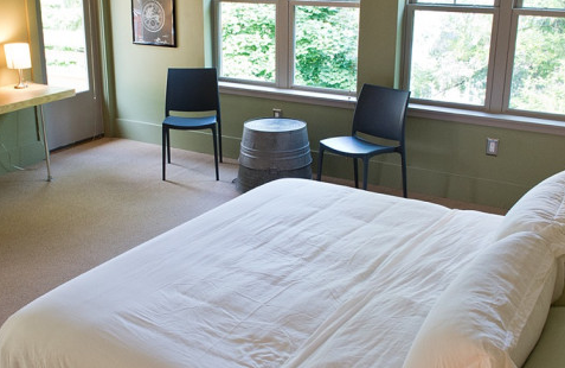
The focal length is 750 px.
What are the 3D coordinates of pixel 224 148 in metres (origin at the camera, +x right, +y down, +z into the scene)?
(-0.51, -0.30, 6.57)

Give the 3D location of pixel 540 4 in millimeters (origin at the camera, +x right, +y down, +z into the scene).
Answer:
(1712, -1192, 5176)

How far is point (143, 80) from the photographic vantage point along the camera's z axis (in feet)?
22.5

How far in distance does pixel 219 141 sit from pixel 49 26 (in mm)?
1845

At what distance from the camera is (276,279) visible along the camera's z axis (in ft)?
9.64

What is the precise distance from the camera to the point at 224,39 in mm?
6528

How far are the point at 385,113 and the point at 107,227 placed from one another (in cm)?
213

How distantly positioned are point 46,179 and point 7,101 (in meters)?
0.79

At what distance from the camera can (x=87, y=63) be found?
22.6 ft

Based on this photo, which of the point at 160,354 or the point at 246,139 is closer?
the point at 160,354

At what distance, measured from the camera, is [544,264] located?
2408mm

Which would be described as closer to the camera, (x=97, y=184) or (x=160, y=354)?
(x=160, y=354)

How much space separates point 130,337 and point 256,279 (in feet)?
2.03

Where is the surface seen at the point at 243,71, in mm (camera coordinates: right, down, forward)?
(-339, -962, 6501)

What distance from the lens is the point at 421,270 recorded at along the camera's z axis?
297 cm

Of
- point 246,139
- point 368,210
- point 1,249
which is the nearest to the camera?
point 368,210

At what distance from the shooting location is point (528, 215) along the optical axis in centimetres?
271

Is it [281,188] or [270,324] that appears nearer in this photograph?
[270,324]

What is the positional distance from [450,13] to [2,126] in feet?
11.8

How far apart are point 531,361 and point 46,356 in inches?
60.5

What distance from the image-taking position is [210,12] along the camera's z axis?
6.44 m

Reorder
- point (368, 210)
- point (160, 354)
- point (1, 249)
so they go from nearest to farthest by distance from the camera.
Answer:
point (160, 354) < point (368, 210) < point (1, 249)

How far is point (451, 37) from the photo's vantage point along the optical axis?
5506mm
